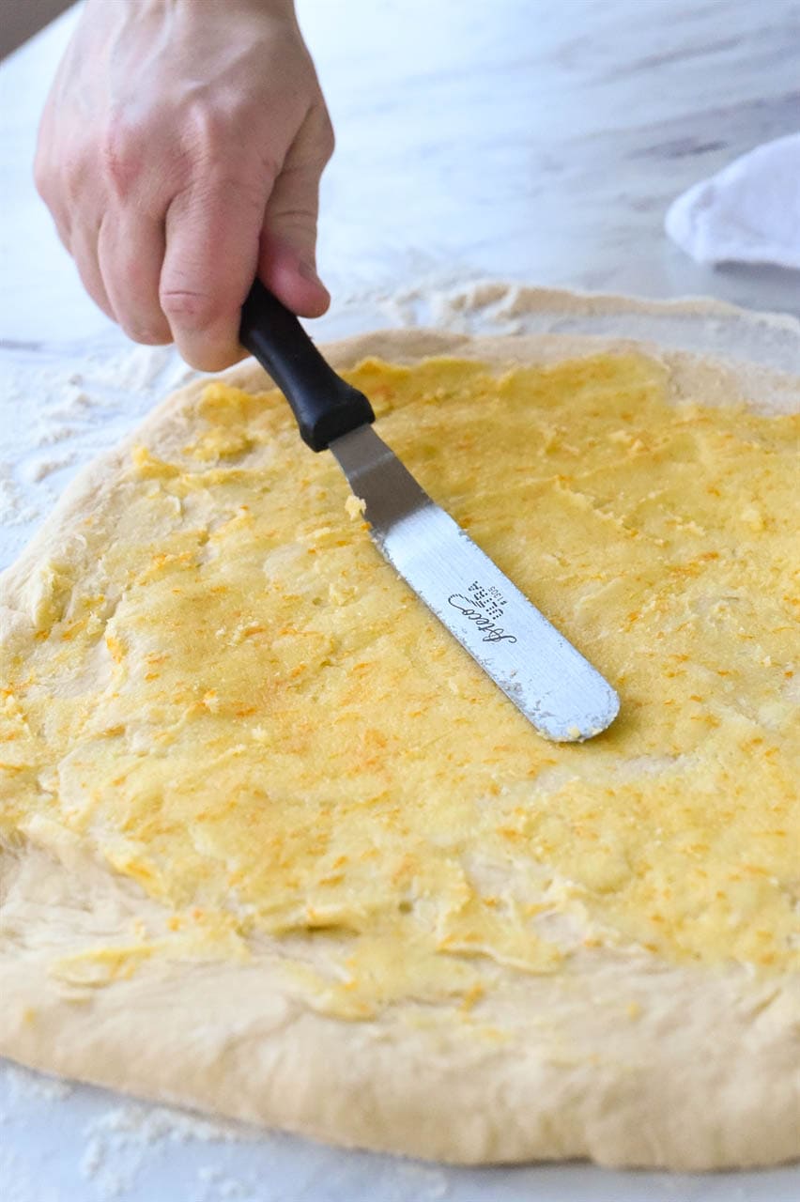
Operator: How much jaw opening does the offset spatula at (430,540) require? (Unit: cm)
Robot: 1.8
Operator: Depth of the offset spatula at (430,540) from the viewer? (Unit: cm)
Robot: 46.2
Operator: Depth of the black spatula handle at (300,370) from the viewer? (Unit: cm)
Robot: 47.0
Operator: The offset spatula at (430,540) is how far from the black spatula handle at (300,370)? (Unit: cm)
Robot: 5.5
